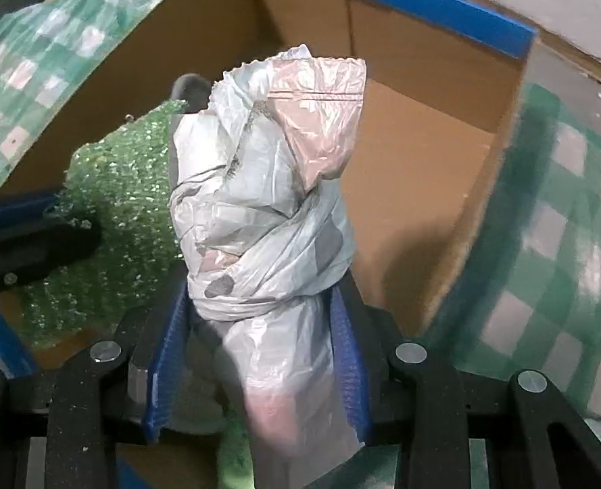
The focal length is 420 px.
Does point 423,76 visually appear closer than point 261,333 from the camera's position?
No

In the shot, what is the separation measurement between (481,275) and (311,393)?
0.600 feet

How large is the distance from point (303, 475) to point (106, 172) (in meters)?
0.125

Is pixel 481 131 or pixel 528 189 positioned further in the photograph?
pixel 481 131

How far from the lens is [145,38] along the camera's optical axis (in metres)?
0.235

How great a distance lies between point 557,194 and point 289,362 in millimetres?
250

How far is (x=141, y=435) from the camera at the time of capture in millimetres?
69

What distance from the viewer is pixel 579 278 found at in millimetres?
247

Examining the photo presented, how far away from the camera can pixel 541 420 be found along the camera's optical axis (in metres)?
0.064

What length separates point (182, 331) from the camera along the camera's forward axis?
0.326 ft

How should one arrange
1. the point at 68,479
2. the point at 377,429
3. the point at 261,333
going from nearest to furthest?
the point at 68,479 → the point at 377,429 → the point at 261,333

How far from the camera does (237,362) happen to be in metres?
0.101

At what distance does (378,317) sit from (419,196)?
20.0 centimetres

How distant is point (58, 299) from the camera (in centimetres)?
13.5

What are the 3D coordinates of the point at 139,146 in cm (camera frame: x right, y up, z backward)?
(-6.2, 3.7, -15.0)

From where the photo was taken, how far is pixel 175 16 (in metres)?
0.245

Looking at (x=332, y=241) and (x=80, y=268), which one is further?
(x=80, y=268)

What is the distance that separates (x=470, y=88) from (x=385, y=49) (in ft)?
0.222

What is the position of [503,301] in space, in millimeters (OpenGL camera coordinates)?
(129, -41, -243)

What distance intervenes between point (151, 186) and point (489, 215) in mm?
217

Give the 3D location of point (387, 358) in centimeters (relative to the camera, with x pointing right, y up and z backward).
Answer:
(1.9, -2.5, -8.5)

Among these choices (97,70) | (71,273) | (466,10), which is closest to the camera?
(71,273)

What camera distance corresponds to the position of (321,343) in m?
0.105
